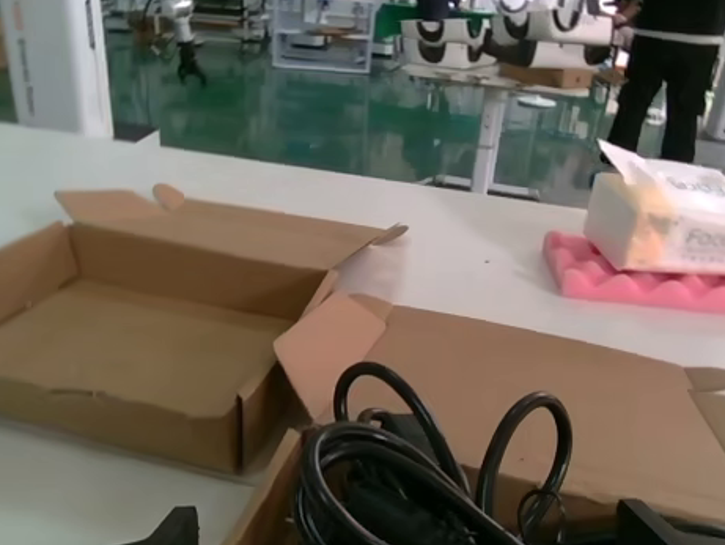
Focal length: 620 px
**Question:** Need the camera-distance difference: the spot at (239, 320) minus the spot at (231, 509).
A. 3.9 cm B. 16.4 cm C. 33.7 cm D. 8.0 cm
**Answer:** B

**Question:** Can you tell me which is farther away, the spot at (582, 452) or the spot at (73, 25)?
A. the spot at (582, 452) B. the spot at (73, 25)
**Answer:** B

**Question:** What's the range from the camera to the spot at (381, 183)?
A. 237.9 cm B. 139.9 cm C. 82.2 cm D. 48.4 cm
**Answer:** C

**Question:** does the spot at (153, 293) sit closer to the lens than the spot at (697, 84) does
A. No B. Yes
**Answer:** B

